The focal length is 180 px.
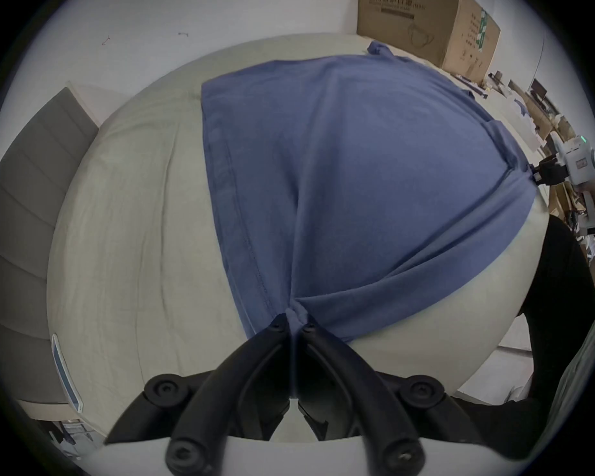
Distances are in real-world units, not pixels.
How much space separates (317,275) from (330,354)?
66 mm

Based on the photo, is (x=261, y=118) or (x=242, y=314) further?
(x=261, y=118)

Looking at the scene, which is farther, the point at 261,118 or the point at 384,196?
the point at 261,118

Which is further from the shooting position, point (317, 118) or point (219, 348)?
point (317, 118)

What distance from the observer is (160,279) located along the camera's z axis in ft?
0.403

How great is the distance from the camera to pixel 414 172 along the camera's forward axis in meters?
0.158

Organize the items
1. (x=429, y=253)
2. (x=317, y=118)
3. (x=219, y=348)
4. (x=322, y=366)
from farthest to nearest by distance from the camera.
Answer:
(x=317, y=118)
(x=429, y=253)
(x=219, y=348)
(x=322, y=366)

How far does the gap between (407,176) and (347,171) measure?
6.6cm

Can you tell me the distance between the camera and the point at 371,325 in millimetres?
123

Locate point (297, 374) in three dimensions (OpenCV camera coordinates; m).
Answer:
(0.000, 0.076, 0.084)

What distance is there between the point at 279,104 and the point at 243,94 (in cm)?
7.1

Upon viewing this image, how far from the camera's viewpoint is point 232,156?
0.161 meters

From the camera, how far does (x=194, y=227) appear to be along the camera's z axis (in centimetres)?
13.7

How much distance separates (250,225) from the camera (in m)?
0.137

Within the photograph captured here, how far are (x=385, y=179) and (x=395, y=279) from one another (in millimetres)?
93

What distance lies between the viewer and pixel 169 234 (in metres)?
0.136

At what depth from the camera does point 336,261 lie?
0.133 metres

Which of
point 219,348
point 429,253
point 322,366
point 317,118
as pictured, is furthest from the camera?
point 317,118

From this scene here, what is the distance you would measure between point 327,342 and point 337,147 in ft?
0.543

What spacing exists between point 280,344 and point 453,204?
0.207 metres

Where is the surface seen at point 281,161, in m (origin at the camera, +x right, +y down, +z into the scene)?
(-0.014, -0.070, 0.158)

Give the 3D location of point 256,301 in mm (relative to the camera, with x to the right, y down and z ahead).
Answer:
(-28, 44, 118)

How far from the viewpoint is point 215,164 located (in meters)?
0.160
